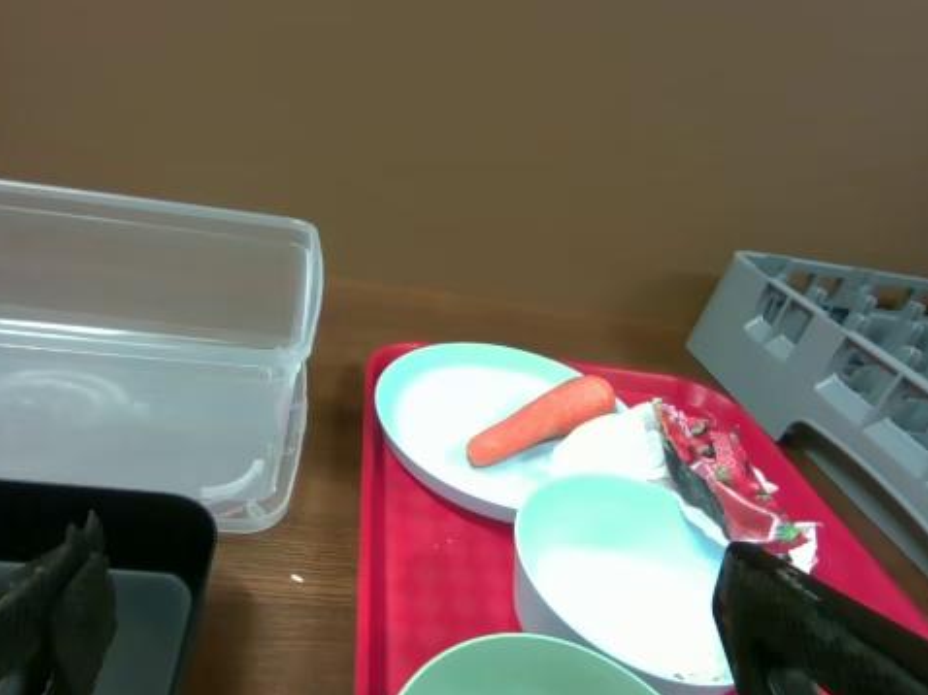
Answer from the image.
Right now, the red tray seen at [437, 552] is 245 millimetres from the gripper tips.
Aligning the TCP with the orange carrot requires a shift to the right.
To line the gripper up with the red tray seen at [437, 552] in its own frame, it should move 13 millimetres to the right and 167 millimetres down.
